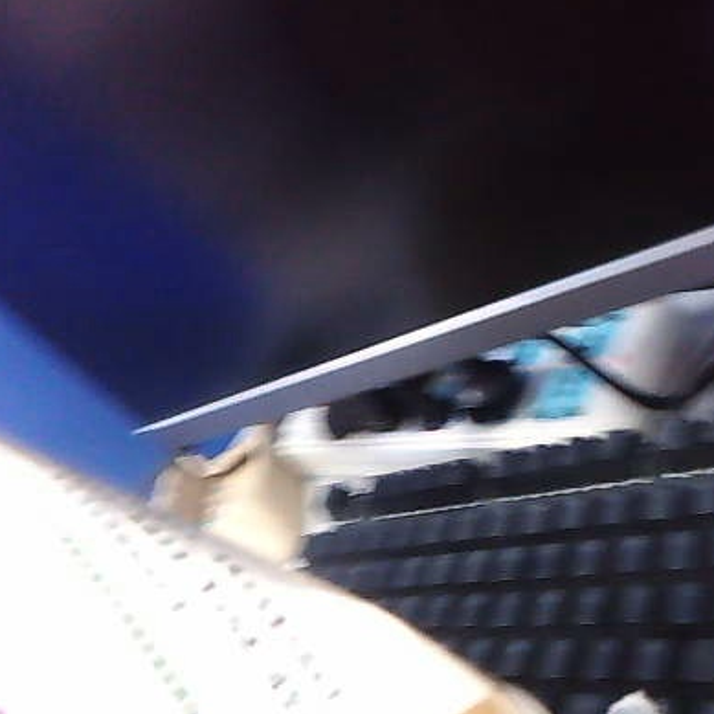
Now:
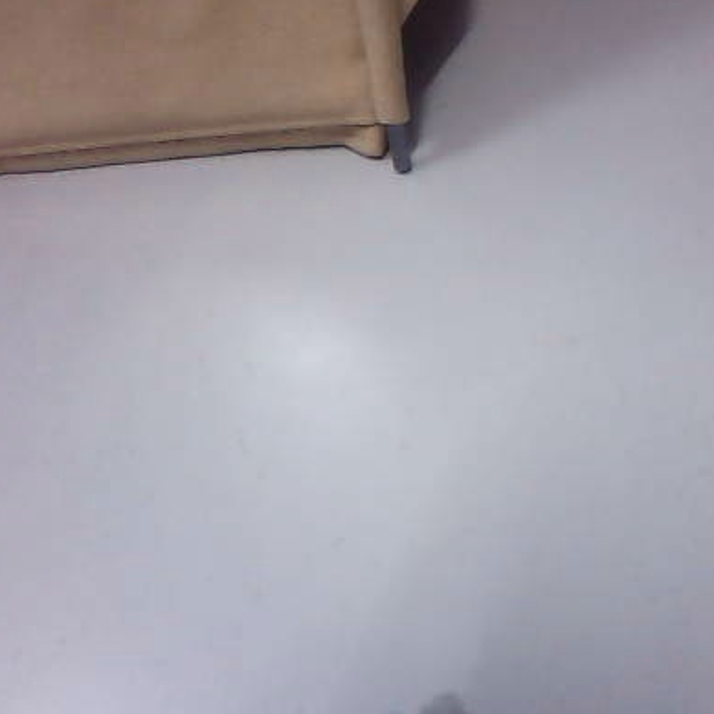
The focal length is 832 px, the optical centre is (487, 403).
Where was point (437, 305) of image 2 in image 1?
out of view
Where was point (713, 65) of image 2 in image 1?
out of view
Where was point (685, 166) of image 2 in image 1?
out of view
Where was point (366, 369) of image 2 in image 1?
out of view
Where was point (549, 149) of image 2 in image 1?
out of view
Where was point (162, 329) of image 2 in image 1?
out of view
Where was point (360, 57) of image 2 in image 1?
out of view
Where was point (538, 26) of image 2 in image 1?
out of view
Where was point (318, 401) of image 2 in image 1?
out of view
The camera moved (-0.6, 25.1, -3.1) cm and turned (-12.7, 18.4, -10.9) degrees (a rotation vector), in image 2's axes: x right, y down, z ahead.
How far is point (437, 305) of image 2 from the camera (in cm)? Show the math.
Same point in image 1: out of view, so can't triangulate
Depth ≈ 21.1 cm
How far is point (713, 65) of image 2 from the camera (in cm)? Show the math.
Same point in image 1: out of view, so can't triangulate
Depth ≈ 24.0 cm
